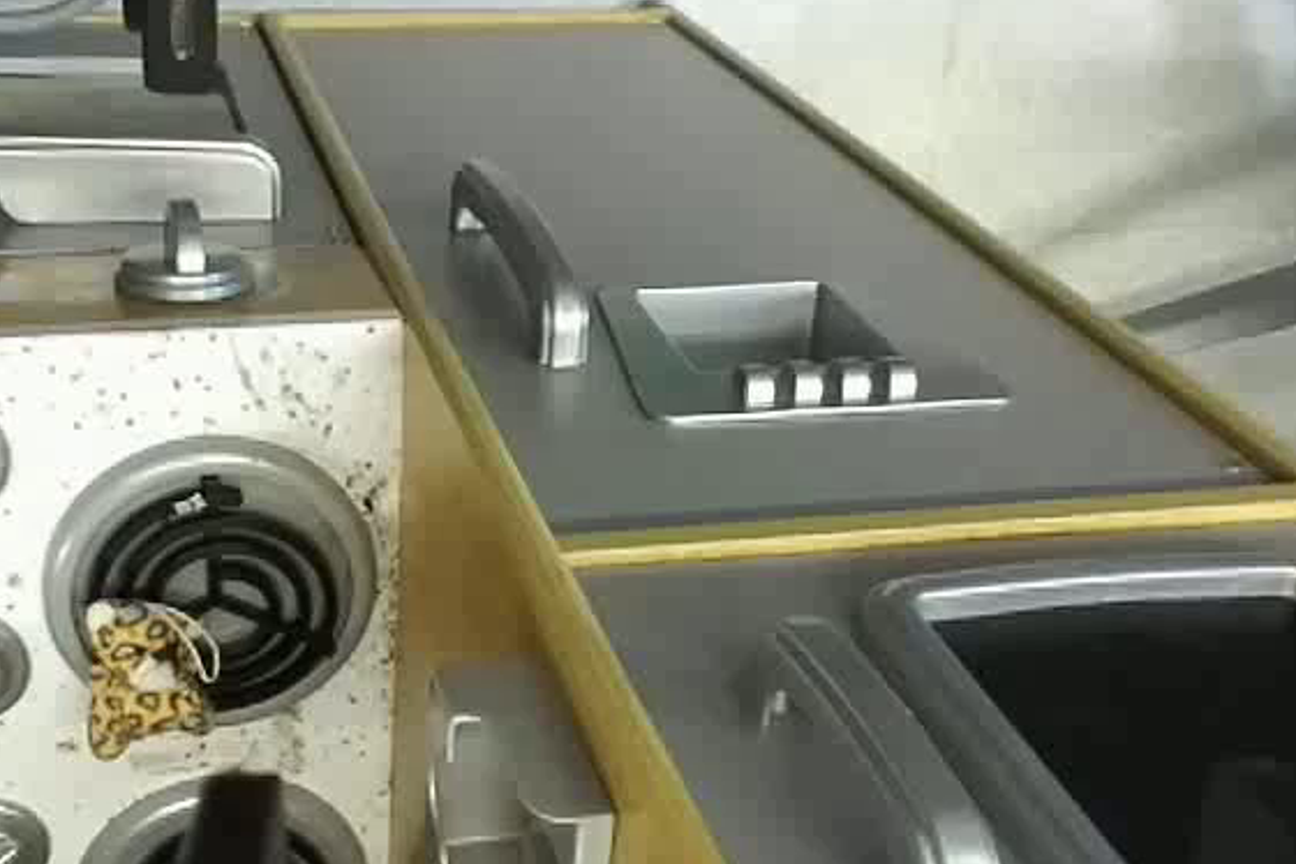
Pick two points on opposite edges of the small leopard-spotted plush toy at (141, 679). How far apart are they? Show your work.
Physical span: about 4.5 cm
Endpoints: (96, 680), (210, 678)
Span in pixels = sqrt((210 - 96)^2 + (680 - 678)^2) = 114 px
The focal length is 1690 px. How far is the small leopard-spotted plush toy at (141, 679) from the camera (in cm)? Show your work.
Distance from the camera = focal length * physical span / span in pixels = 1690 * 4.5 / 114 = 66.7 cm
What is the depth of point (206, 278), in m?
0.647
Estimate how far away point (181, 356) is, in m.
0.642
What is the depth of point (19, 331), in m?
0.624
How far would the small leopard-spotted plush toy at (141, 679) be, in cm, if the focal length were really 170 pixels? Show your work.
Distance from the camera = focal length * physical span / span in pixels = 170 * 4.5 / 114 = 6.7 cm
